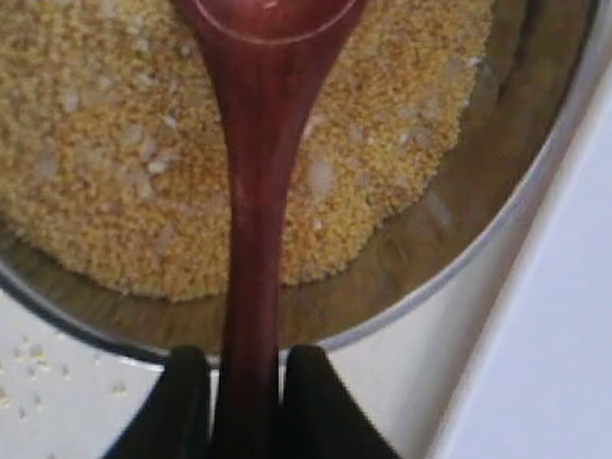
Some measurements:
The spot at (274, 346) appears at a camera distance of 10 cm.
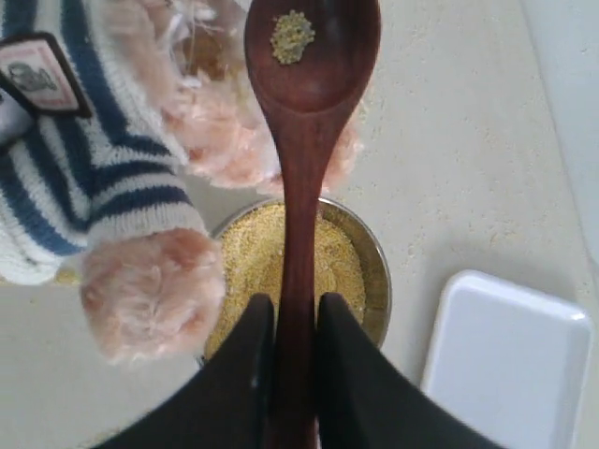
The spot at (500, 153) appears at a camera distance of 45 cm.
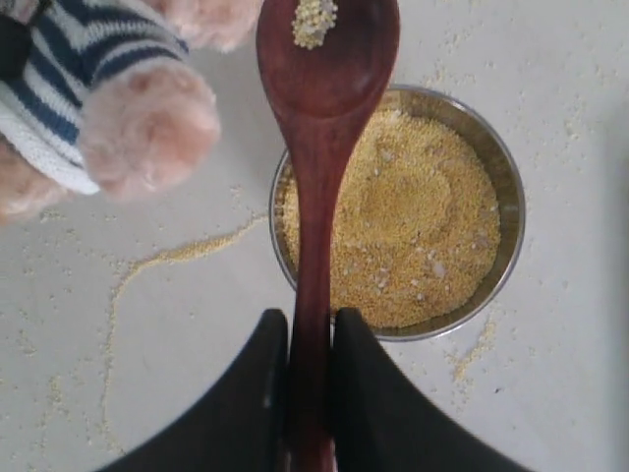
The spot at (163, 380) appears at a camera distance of 33 cm.
